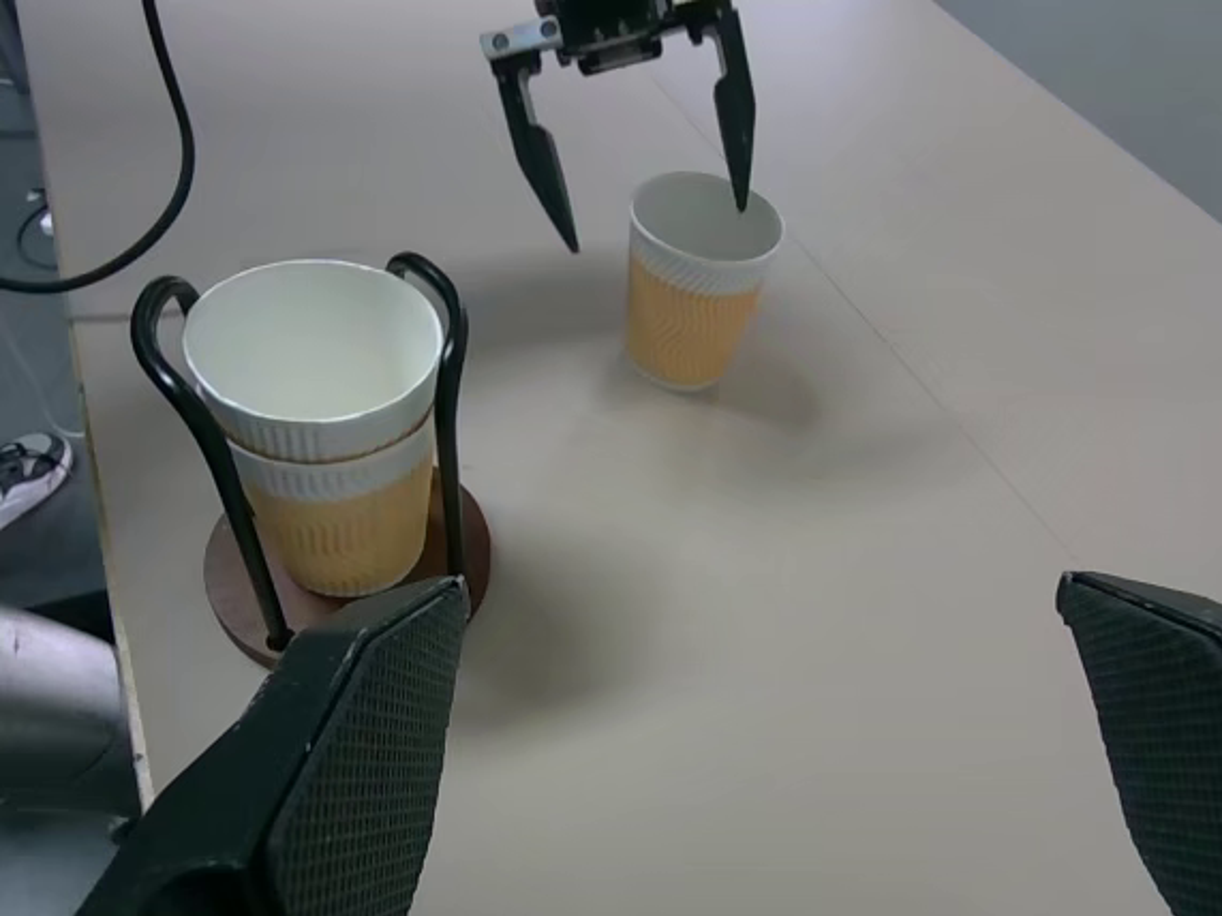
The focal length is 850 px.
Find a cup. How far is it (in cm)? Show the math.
Position in the image: (681, 215)
Endpoints: (646, 375), (722, 179)
Span in the image = √((722 - 646)² + (375 - 179)²) = 210 px
Actual span ≈ 10.0 cm
Distance = focal length · actual span / span in the image = 850 · 10.0 / 210 = 40.5 cm
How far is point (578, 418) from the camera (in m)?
0.405
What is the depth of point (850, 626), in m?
0.366
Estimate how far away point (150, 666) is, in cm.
29.3
